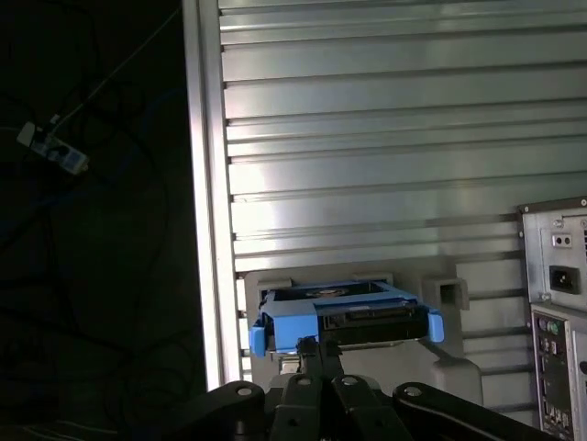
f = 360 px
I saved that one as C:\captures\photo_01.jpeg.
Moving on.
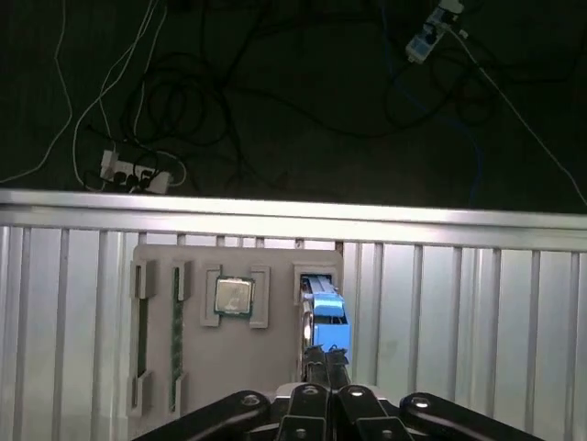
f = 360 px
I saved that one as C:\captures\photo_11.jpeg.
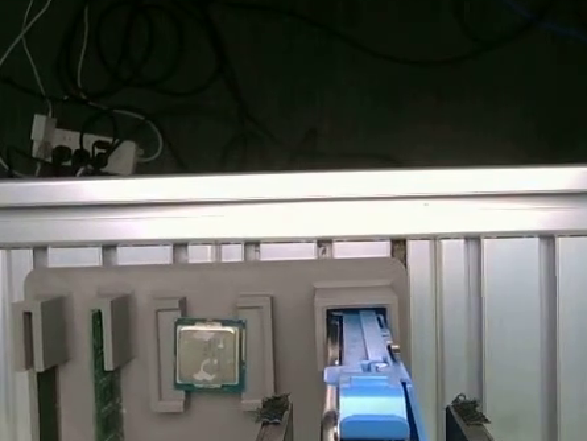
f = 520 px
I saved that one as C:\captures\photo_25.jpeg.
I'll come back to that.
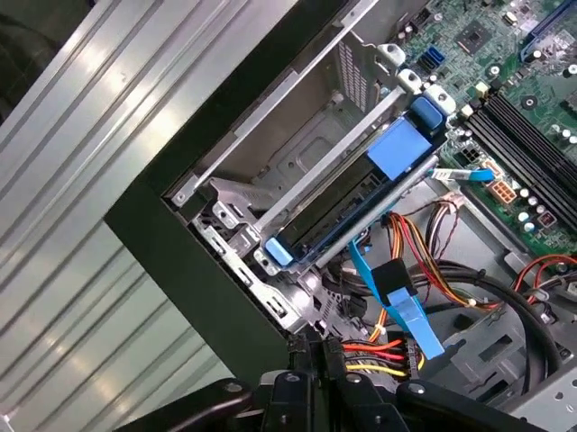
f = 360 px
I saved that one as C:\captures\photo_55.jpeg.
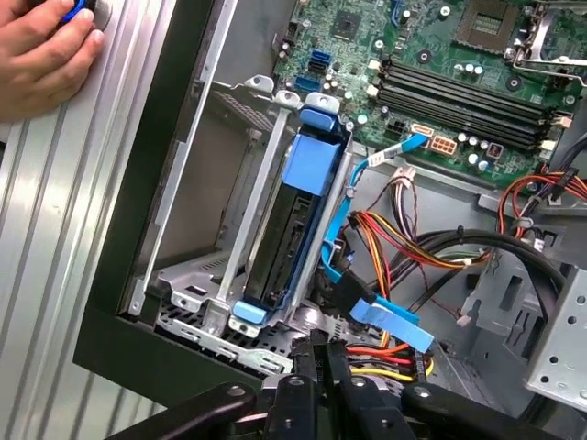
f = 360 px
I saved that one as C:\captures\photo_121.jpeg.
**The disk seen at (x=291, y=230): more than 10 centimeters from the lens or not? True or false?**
true

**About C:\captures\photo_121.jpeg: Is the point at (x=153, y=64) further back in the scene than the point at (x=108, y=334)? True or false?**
true

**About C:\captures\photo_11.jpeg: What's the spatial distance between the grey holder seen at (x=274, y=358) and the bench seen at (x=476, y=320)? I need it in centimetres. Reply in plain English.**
Measured in 3D, the distance from the grey holder seen at (x=274, y=358) to the bench seen at (x=476, y=320) is 20.5 centimeters.

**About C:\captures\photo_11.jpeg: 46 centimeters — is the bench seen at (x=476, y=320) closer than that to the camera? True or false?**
true

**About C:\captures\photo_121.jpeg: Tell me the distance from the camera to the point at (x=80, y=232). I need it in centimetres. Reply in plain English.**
The point at (x=80, y=232) has a depth from the camera of 38.6 centimeters.

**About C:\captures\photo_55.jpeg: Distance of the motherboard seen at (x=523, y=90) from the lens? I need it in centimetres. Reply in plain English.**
The motherboard seen at (x=523, y=90) lies at roughly 29.4 centimeters from the camera.

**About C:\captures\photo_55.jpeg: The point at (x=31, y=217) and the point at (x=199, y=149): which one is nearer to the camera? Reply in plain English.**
Out of the point at (x=31, y=217) and the point at (x=199, y=149), closest to the camera is the point at (x=199, y=149).

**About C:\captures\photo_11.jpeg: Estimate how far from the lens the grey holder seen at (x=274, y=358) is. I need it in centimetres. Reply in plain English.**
Relative to the camera, the grey holder seen at (x=274, y=358) sits at a depth of 35.5 centimeters.

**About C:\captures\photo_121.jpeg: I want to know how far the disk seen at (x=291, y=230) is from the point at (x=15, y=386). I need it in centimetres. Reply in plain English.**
The direct distance between the disk seen at (x=291, y=230) and the point at (x=15, y=386) works out to 41.9 centimeters.

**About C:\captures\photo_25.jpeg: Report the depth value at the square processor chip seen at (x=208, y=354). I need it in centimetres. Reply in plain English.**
The depth of the square processor chip seen at (x=208, y=354) is 26.9 centimeters.

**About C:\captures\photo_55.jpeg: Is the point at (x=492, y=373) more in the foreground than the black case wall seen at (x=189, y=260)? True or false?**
false

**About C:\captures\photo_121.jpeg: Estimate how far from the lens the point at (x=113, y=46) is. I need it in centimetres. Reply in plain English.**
The distance between the camera and the point at (x=113, y=46) comes out to 36.9 centimeters.

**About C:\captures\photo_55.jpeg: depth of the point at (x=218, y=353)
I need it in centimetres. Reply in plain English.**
The estimated depth of the point at (x=218, y=353) from the camera is 19.0 centimeters.

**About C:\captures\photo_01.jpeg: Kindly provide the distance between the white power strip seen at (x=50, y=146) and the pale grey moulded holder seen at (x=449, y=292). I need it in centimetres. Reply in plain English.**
The vector from the white power strip seen at (x=50, y=146) to the pale grey moulded holder seen at (x=449, y=292) has a length of 126.9 centimeters.

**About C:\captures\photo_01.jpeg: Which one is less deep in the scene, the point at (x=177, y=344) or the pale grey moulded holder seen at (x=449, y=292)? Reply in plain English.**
Comparing the point at (x=177, y=344) with the pale grey moulded holder seen at (x=449, y=292), the nearer to the camera is the pale grey moulded holder seen at (x=449, y=292).

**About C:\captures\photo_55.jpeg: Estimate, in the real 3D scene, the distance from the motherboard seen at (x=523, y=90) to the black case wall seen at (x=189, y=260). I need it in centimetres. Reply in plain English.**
The segment joining the motherboard seen at (x=523, y=90) and the black case wall seen at (x=189, y=260) has a length of 29.9 centimeters.

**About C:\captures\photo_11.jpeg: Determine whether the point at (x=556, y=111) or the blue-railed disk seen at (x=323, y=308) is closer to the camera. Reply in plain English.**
Of the point at (x=556, y=111) and the blue-railed disk seen at (x=323, y=308), the shallower in depth is the blue-railed disk seen at (x=323, y=308).

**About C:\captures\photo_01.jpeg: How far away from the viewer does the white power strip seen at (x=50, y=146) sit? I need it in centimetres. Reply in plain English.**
The white power strip seen at (x=50, y=146) is at a depth of 115.1 centimeters.

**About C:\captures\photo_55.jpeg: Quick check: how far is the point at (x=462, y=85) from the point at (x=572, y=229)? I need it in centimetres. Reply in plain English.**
In the real scene, the point at (x=462, y=85) and the point at (x=572, y=229) are separated by 14.9 centimeters, point to point.

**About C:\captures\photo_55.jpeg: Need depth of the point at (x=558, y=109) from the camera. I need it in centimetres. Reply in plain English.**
The estimated depth of the point at (x=558, y=109) from the camera is 28.9 centimeters.

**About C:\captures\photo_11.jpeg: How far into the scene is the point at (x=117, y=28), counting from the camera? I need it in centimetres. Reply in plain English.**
Seen from the camera, the point at (x=117, y=28) lies at a depth of 120.2 centimeters.

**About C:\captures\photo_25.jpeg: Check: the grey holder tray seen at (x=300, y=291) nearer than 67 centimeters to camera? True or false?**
true

